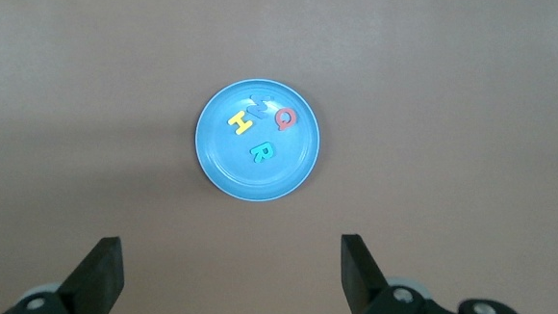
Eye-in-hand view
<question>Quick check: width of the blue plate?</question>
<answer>0.197 m</answer>
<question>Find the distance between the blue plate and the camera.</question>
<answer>0.613 m</answer>
